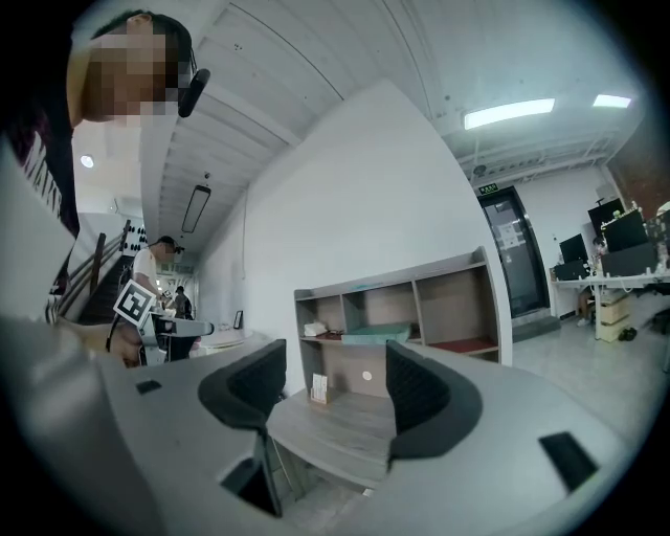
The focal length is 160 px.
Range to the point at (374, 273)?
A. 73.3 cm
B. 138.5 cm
A.
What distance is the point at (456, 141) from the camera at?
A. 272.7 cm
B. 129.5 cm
B.
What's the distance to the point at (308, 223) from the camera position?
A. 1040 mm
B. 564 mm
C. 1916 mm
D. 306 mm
A.
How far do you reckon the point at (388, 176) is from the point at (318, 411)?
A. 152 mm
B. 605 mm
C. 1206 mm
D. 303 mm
C.
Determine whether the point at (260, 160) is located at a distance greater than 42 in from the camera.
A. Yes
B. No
A.
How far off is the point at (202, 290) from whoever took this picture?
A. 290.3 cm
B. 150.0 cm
A.
